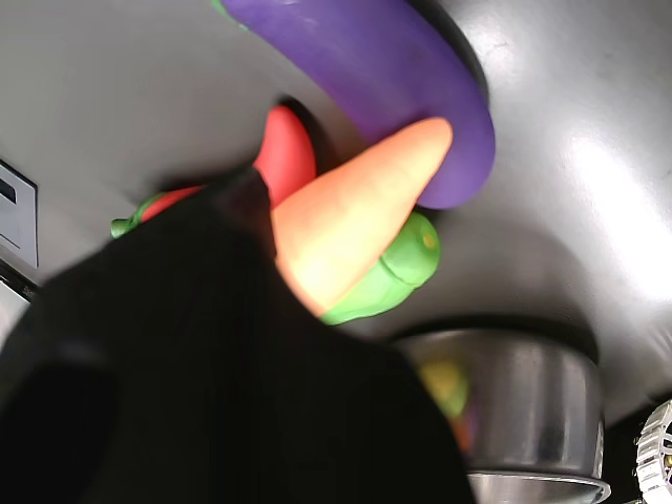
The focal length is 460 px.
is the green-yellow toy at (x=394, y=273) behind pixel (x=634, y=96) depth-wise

Yes.

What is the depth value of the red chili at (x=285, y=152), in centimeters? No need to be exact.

Around 18 centimeters.

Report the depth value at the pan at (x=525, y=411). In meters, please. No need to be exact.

Around 0.21 meters.

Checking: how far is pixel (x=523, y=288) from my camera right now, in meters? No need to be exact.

Around 0.23 meters.

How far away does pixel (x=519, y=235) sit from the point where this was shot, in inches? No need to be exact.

Around 8 inches.

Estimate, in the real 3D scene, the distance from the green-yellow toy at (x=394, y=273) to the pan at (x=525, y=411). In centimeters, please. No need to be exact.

Around 11 centimeters.

